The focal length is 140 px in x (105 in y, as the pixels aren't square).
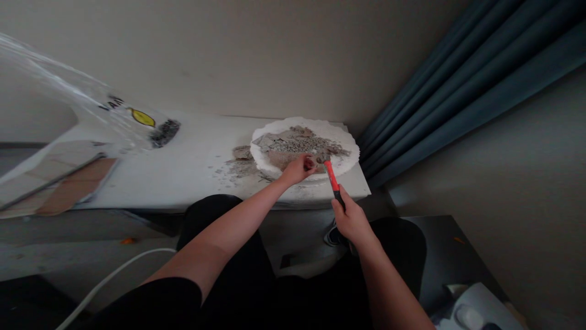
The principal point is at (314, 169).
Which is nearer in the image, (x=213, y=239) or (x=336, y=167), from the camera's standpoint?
(x=213, y=239)

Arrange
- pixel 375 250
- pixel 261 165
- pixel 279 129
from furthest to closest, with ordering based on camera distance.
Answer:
pixel 279 129 → pixel 261 165 → pixel 375 250

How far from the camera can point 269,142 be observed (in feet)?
1.781

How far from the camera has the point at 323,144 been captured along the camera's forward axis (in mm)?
585

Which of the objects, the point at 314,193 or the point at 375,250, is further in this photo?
the point at 314,193

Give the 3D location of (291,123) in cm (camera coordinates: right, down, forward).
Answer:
(-10.3, -27.4, 64.8)

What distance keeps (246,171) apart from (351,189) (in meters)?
0.435

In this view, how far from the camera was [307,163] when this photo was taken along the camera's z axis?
1.546 ft

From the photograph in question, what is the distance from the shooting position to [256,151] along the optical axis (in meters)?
0.519

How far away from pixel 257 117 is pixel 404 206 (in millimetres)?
1123

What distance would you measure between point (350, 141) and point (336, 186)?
36.9cm

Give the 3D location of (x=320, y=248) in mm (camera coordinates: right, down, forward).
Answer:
(34, 579, 797)

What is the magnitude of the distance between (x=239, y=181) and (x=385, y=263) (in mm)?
526

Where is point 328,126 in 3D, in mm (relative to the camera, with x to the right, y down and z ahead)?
(65, -266, 673)

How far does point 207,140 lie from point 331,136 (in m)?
0.549

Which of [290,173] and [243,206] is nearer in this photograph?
[243,206]

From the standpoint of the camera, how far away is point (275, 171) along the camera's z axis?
484mm

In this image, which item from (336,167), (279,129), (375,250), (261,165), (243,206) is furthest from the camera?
(279,129)

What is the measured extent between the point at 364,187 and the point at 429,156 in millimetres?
427

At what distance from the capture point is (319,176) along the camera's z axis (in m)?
0.497

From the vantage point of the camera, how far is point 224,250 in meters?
0.270

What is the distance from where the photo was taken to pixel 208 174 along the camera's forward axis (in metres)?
0.552

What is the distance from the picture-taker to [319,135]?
62.6cm
